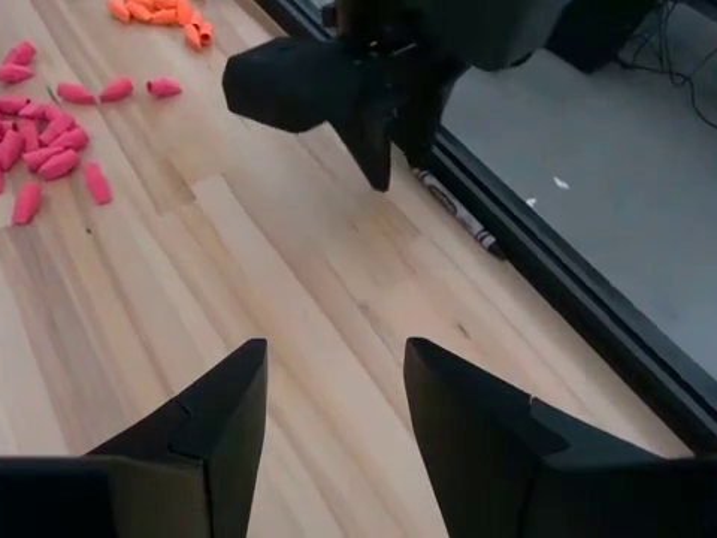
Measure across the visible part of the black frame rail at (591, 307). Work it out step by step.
Real size: about 3.4 cm
Opposite edges: (574, 327), (611, 286)
Size in pixels = sqrt((611 - 574)^2 + (327 - 286)^2) = 55 px
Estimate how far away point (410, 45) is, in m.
0.246
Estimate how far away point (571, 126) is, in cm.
179.2
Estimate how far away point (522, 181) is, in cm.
159.0
